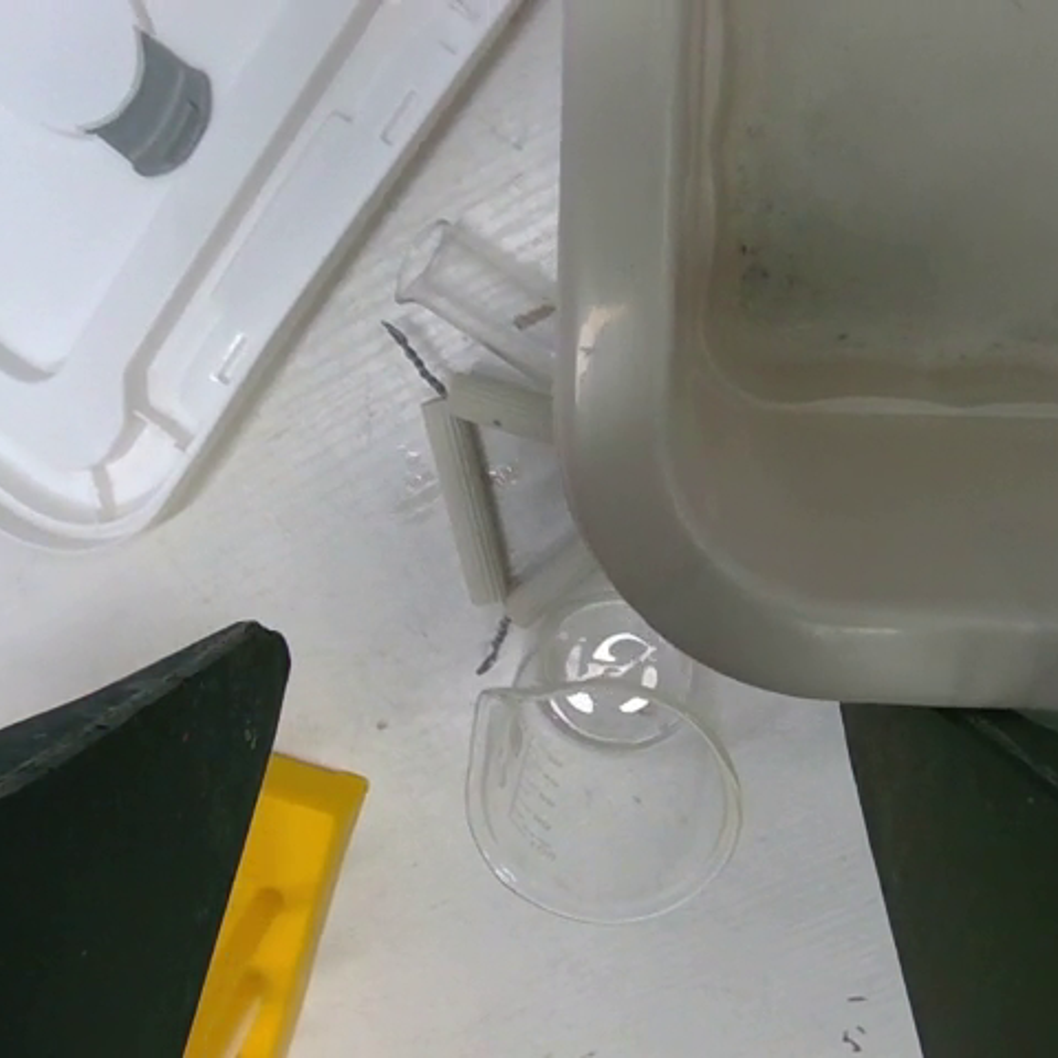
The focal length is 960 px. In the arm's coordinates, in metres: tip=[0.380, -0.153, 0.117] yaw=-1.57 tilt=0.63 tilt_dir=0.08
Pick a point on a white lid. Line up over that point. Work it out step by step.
White lid: at (20, 298)
Spot straight below the gripper: (596, 507)
Error right in the picture ≈ -0.149 m
Error up in the picture ≈ 0.052 m
Picture right, in the arm's axes = (cos(yaw), sin(yaw)) = (cos(-1.57), sin(-1.57)) = (0.001, -1.000)
Picture up, in the arm's axes = (-sin(yaw), cos(yaw)) = (1.000, 0.001)
Move = error right × picture right + error up × picture up = -0.149 × (0.001, -1.000) + 0.052 × (1.000, 0.001) = (0.052, 0.149) m
New position = tip + move = (0.380, -0.153) + (0.052, 0.149) = (0.432, -0.004) m
Length of the move = √(0.052² + 0.149²) = 0.158 m
Lined up to begin with (within 0.02 m)? 0.158 ≥ 0.02, so no
